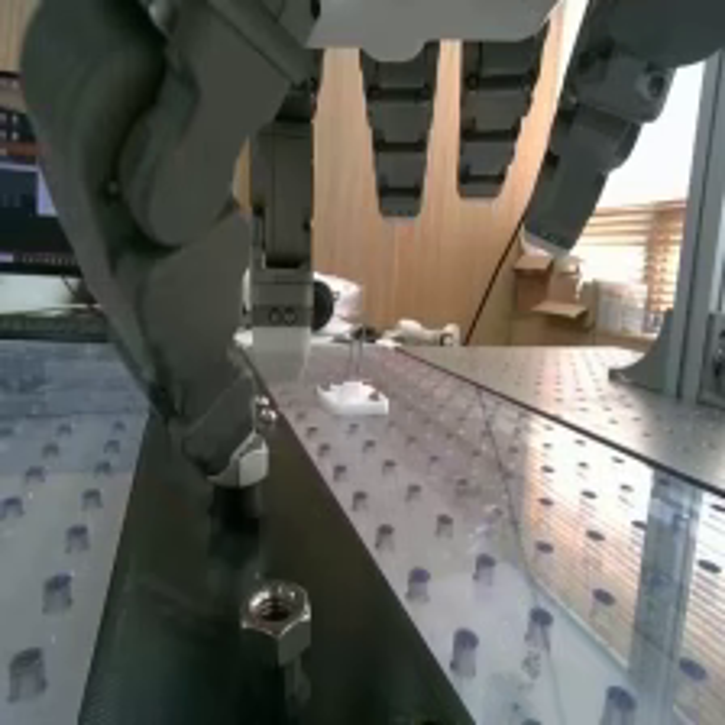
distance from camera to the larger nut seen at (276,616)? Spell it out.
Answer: Nine centimetres.
